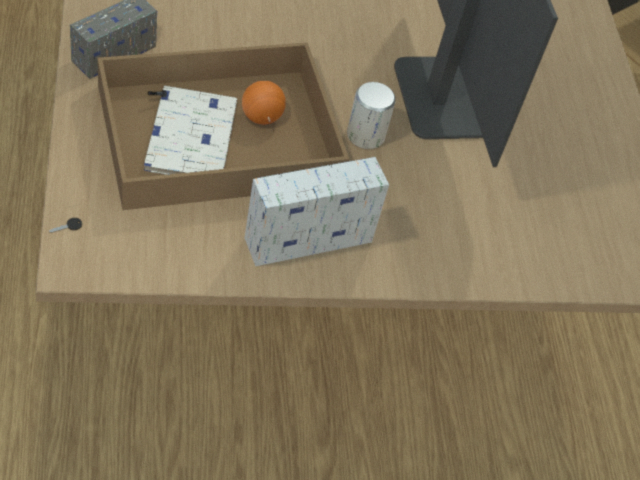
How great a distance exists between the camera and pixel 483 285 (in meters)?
1.930

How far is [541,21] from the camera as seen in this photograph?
1718 millimetres

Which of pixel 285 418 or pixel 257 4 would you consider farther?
pixel 285 418

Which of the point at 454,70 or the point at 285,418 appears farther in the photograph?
the point at 285,418

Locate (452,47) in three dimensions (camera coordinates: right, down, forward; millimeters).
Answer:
(245, -356, 2050)

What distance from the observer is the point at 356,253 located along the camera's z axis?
193.2cm

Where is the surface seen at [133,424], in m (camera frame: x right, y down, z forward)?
(-0.426, 0.421, 2.528)

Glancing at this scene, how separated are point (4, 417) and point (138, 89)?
875mm

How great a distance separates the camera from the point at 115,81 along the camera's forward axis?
2.072 metres

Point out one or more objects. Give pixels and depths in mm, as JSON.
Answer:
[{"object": "box", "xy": [314, 210], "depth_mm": 1811}]

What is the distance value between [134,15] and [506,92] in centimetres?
71.6

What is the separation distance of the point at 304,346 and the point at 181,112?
86.4 cm

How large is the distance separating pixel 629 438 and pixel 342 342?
73.7 cm

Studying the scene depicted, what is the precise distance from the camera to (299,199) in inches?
70.05

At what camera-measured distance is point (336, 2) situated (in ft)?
7.637

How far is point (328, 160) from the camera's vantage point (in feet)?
6.408

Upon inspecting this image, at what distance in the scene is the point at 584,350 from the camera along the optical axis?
283.7cm

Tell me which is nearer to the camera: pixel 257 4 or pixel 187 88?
pixel 187 88
